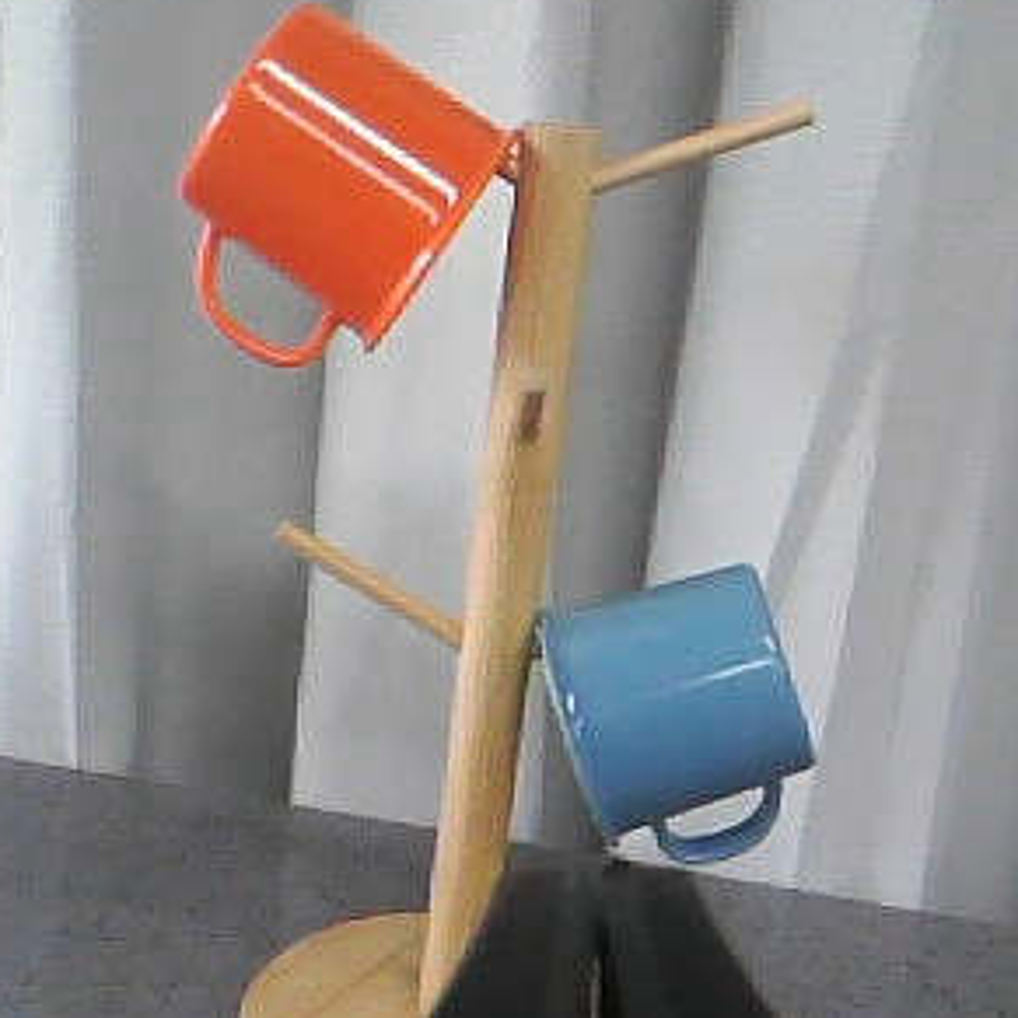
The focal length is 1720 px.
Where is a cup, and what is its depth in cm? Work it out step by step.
Pixel: (666, 680)
Edges: (570, 754), (796, 690)
Span in the image = sqrt((796 - 570)**2 + (754 - 690)**2) = 235 px
Real span ~ 6.8 cm
Depth = focal length * real span / span in the image = 1720 * 6.8 / 235 = 49.8 cm
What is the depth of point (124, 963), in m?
0.578
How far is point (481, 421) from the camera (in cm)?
63.8
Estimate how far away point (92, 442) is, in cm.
66.7
